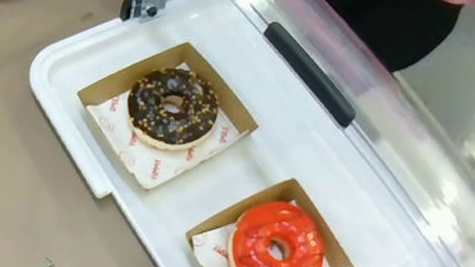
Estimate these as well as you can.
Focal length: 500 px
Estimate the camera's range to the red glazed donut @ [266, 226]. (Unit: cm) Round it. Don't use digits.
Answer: forty-six centimetres
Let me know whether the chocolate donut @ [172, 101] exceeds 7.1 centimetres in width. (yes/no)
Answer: yes
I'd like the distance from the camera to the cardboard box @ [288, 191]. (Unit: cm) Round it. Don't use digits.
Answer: forty-nine centimetres
